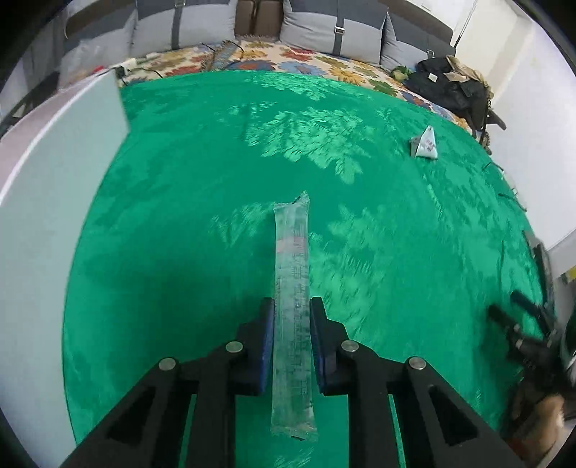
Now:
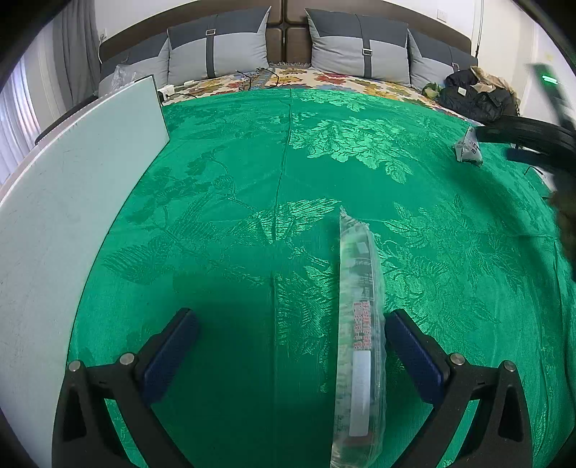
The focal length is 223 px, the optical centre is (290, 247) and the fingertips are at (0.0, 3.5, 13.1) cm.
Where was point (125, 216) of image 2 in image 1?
[94, 220]
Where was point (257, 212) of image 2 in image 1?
[214, 216]
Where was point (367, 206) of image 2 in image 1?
[313, 207]
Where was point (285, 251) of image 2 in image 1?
[239, 255]
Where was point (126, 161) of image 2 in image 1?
[90, 164]
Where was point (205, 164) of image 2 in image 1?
[164, 162]
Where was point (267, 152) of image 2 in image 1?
[223, 149]
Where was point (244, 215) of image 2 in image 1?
[201, 219]
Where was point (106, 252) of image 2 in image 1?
[80, 260]
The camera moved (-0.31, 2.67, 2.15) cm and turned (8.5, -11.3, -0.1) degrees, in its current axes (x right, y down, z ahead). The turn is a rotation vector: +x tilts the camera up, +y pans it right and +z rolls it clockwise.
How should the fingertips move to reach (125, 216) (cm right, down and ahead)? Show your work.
Match in image 1: (94, 220)
Lens distortion: large, but it mostly cancels out here
Corrected for the turn = (94, 220) rotated by (-8.5, 11.3, 0.1) degrees = (162, 254)
Parallax in y = 254 - 216 = 38 px
Pixels from centre = 254 - 247 = 7 px
Depth = (focal length · move down - pixels from centre · move ahead) / parallax = (223 · 2.67 - 7 · 2.15) / 38 = (595.41 - 15.05) / 38 = 580.36 / 38 = 15.3 cm
Right of the camera ≈ -14.4 cm
Down from the camera ≈ -2.6 cm
From the fingertips = (right, down, depth) - fingertips = (-14.4, -2.6, 15.3) - (0.0, 3.5, 13.1) = (-14.4, -6.1, 2.2) cm
Between the fingers? no
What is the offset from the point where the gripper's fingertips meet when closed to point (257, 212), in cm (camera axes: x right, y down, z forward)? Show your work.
Match in image 1: (214, 216)
Lens distortion: small
Corrected for the turn = (214, 216) rotated by (-8.5, 11.3, 0.1) degrees = (261, 250)
Parallax in y = 250 - 212 = 38 px
Pixels from centre = 250 - 247 = 3 px
Depth = (focal length · move down - pixels from centre · move ahead) / parallax = (223 · 2.67 - 3 · 2.15) / 38 = (595.41 - 6.45) / 38 = 588.96 / 38 = 15.5 cm
Right of the camera = (x - centre x) · depth / focal length = (257 - 290) · 15.5 / 223 = -2.3 cm
Down from the camera = (y - centre y) · depth / focal length = (212 - 247) · 15.5 / 223 = -2.4 cm
From the fingertips = (right, down, depth) - fingertips = (-2.3, -2.4, 15.5) - (0.0, 3.5, 13.1) = (-2.3, -5.9, 2.4) cm
Between the fingers? no
